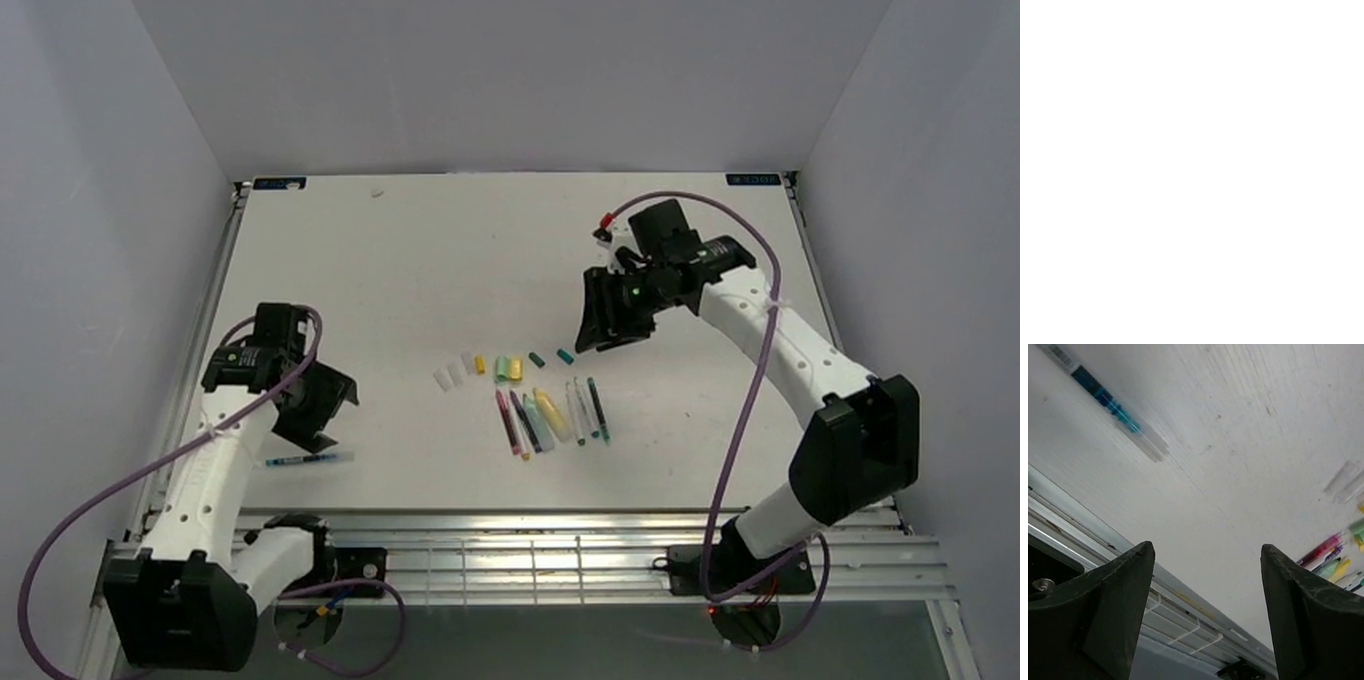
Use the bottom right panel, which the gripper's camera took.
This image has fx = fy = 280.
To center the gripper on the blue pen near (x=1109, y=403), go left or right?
left

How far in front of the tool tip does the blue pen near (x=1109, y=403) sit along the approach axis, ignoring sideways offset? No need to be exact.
about 0.09 meters

